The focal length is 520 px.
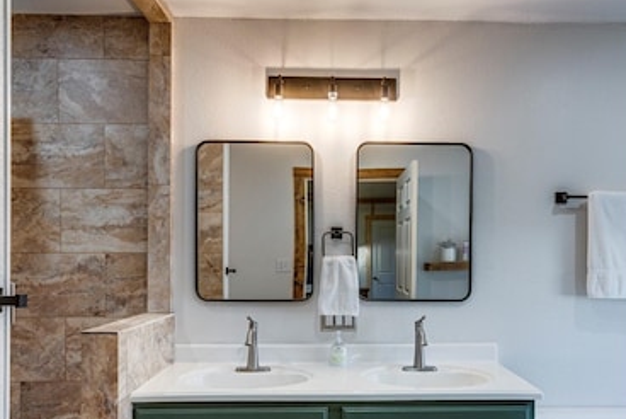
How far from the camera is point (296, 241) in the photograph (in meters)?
2.50

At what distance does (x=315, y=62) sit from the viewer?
2.61 metres

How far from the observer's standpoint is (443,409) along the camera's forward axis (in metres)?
1.91

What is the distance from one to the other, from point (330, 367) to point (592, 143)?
169cm

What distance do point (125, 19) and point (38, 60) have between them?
0.46 metres

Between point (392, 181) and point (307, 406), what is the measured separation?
115 centimetres

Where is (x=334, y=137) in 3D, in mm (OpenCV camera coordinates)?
(110, -344, 2572)

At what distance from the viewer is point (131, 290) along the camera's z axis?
2.53m

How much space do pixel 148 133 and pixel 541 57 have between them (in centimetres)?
196

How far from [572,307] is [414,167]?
41.2 inches

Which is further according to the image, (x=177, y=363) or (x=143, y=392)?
(x=177, y=363)

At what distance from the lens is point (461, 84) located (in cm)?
259

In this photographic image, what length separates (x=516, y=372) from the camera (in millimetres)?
2415

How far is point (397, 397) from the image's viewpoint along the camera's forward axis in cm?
191

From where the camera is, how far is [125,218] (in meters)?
2.57

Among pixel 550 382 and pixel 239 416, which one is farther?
pixel 550 382

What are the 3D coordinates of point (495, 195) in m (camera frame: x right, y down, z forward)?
(0.91, -0.07, 2.52)

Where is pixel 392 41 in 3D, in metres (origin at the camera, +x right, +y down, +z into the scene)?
(0.39, -0.81, 2.61)

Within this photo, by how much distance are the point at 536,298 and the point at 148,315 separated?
1.87 metres

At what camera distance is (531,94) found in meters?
2.57

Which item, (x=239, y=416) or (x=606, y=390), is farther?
(x=606, y=390)
